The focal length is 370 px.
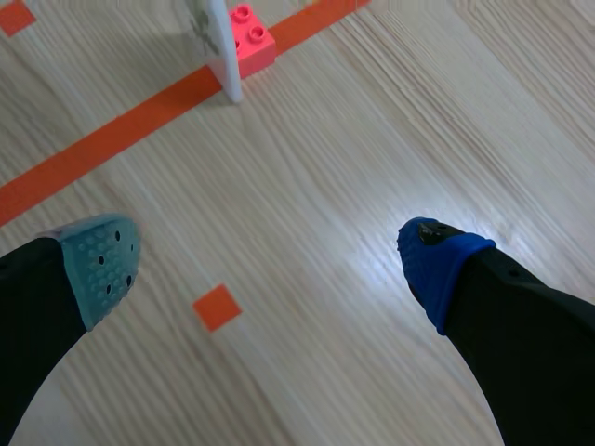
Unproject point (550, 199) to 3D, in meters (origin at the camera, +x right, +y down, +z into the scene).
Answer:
(0.160, -0.014, 0.232)

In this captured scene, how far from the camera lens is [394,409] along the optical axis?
0.195m

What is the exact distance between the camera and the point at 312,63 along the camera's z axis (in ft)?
0.784

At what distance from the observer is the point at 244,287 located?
204 millimetres

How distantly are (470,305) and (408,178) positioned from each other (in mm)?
147

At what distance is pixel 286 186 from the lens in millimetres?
219

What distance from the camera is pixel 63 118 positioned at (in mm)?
216

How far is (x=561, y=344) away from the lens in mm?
63

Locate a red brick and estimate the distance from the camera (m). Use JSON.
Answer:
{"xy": [252, 39], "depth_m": 0.217}

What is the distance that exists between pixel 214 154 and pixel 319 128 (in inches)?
2.63

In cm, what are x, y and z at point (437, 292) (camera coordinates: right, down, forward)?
(3.7, 1.9, 9.9)

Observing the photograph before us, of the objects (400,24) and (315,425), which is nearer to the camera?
(315,425)

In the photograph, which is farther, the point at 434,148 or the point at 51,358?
the point at 434,148

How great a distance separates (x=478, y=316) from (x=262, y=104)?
186 mm

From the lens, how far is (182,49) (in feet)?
0.765

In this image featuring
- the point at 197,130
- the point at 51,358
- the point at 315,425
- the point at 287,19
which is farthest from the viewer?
the point at 287,19

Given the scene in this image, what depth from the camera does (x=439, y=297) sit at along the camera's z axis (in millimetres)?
98
